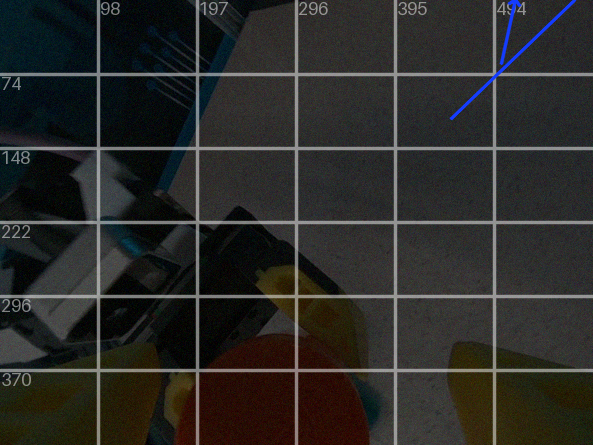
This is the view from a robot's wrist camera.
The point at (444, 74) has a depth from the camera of forty-one centimetres.
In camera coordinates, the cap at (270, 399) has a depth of nine centimetres.
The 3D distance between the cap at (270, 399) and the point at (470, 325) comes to twenty-eight centimetres.
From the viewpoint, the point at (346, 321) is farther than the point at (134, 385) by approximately eight centimetres.
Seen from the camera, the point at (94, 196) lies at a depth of fourteen centimetres.
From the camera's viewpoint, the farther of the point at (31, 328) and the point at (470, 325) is the point at (470, 325).
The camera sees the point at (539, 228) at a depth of thirty centimetres.
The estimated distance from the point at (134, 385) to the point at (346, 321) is ten centimetres.
